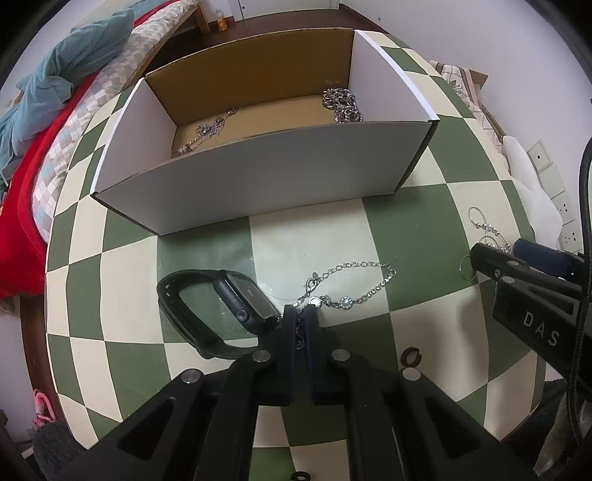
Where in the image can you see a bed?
[108,79]

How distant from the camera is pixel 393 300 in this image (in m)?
0.127

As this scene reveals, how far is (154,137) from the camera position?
13.9cm

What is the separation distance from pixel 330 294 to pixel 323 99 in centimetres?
16.3

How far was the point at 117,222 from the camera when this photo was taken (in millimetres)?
157

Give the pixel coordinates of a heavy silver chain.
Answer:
(340, 104)

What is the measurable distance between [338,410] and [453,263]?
122mm

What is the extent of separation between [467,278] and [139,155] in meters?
0.247

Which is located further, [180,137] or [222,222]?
[180,137]

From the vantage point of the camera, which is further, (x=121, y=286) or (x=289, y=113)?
(x=289, y=113)

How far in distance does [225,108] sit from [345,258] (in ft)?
0.558

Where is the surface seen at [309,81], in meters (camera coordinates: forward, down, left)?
(0.158, -0.149, -0.010)

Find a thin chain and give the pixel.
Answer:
(207, 131)

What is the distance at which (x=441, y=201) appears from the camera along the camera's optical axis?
0.141 metres

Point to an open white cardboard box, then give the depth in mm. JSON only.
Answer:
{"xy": [259, 178], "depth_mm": 108}

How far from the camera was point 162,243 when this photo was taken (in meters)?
0.148

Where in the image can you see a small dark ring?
[411, 356]

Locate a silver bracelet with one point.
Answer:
(355, 283)

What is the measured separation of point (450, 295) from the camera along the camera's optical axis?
0.125 meters

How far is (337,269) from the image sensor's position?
135 millimetres

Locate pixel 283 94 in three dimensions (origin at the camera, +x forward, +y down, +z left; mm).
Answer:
(169, -141, 13)

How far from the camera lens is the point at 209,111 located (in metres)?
0.169

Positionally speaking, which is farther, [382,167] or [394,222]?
[394,222]
